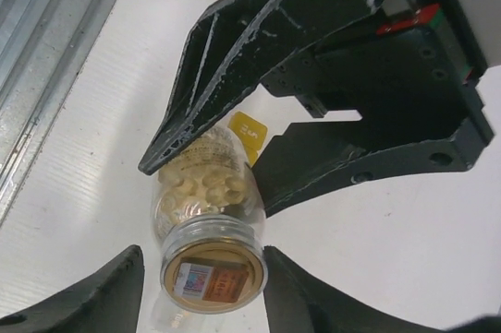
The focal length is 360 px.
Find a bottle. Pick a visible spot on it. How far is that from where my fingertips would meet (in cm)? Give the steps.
Where the fingertips would meet: pixel (203, 254), depth ~ 14.9 cm
Bottle: pixel (208, 211), depth ~ 14.0 cm
Forward = object depth - fingertip depth = 14.0 - 14.9 = -0.9 cm
Right of the fingertips ~ 0.2 cm
Down from the fingertips ~ -1.8 cm
Distance = sqrt(forward**2 + right**2 + down**2) = sqrt((-0.9)**2 + 0.2**2 + (-1.8)**2) = 2.0 cm
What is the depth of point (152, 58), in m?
0.352
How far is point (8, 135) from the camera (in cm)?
31.0
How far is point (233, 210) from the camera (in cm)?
14.2
